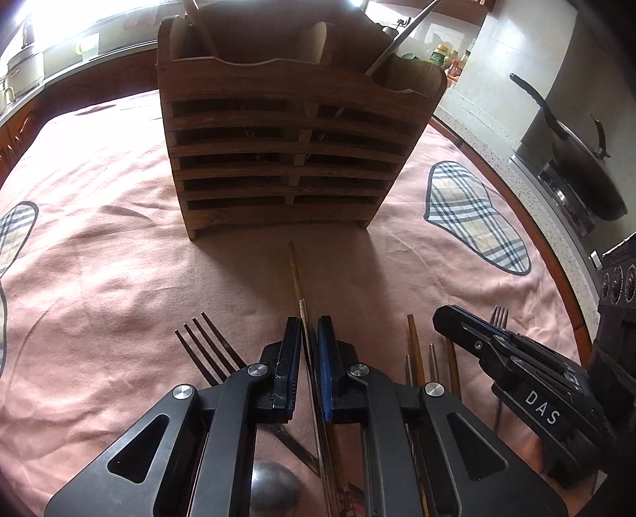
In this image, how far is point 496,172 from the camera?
34.4 cm

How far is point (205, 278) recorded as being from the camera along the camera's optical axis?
14.0 cm

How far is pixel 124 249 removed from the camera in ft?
0.44

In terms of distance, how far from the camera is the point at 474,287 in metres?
0.18

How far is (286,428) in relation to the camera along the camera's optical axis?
0.10 m

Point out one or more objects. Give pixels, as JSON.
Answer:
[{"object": "wok", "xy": [576, 167]}]

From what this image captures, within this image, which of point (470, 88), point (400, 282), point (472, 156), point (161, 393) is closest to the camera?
point (161, 393)

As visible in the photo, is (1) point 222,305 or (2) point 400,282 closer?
(1) point 222,305

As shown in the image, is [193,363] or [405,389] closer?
[405,389]

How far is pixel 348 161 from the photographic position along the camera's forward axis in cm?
14.0

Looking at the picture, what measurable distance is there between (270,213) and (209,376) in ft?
0.35

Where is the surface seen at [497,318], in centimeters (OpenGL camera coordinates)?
(17.0, -5.1, -16.4)

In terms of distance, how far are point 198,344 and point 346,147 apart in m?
0.14

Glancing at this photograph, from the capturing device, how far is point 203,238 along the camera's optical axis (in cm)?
15.6

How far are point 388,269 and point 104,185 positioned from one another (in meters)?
0.26

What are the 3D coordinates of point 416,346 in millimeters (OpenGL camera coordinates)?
(70, -54, -139)

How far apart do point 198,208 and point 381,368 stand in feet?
0.48

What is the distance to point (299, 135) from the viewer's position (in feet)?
0.38
